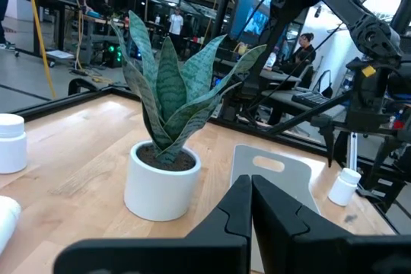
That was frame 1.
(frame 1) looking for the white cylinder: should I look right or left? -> right
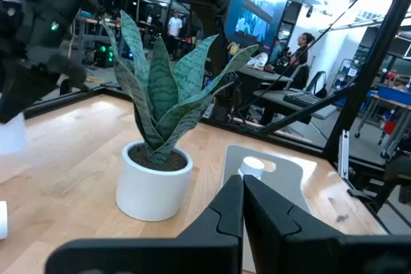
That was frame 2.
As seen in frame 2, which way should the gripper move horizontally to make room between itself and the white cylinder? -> right
